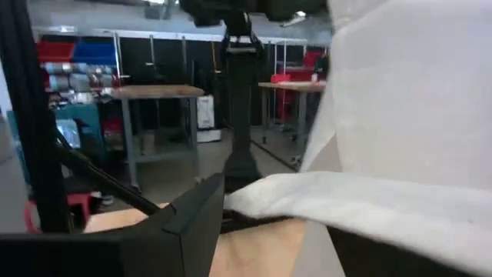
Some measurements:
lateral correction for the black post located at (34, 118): Left
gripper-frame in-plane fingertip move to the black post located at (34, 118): Left 0.342 m / down 0.046 m
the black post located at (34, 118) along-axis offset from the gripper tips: 0.274 m
